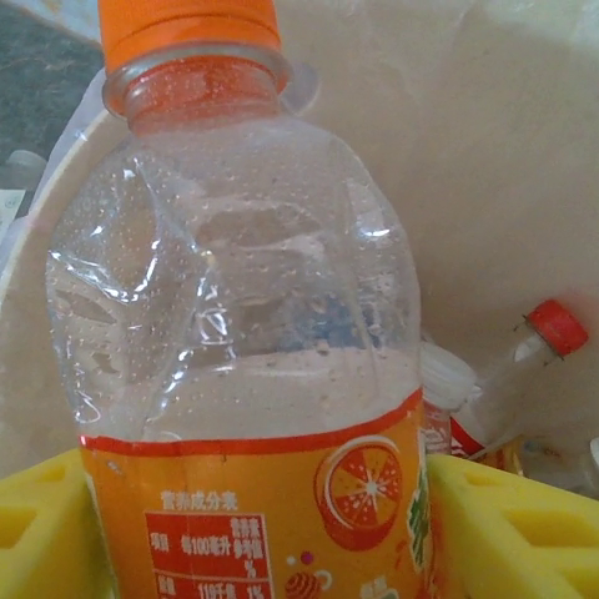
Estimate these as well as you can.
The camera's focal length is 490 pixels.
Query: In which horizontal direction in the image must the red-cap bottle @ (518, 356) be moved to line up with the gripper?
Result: left
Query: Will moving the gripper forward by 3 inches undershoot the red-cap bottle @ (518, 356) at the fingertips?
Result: yes
